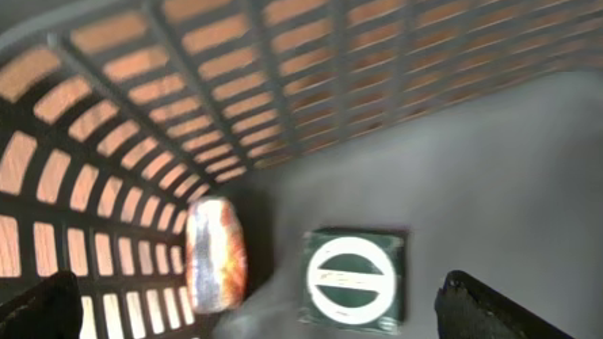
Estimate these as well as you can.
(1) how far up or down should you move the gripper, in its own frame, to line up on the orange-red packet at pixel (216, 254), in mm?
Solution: 123 mm down
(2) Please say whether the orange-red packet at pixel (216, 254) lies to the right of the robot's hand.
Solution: No
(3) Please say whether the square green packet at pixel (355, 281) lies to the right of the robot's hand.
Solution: Yes
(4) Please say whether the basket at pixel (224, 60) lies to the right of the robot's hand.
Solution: No
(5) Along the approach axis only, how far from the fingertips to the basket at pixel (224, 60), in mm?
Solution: 130 mm
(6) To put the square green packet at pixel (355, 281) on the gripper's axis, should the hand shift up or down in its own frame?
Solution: Down
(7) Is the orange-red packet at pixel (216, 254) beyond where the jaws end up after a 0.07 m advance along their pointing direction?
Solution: Yes
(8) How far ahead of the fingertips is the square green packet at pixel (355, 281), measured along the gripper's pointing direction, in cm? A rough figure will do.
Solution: 15 cm
